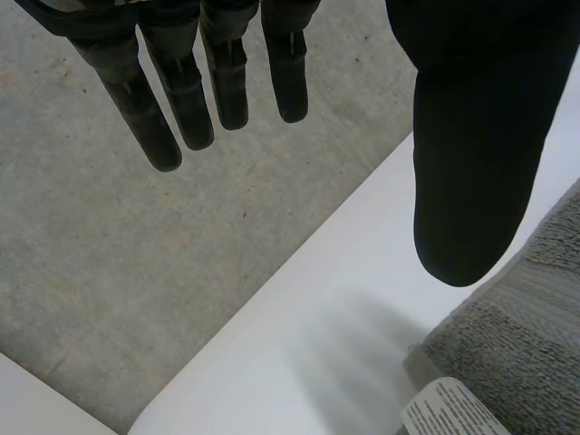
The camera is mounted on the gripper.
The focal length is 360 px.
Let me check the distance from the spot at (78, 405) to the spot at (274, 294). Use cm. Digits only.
32.7
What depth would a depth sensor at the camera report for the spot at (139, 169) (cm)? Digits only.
50.6
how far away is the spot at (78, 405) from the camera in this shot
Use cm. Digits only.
51.0
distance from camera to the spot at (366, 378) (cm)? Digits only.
26.7
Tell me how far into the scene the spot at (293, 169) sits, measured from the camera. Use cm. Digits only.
56.7
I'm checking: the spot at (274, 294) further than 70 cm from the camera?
nope
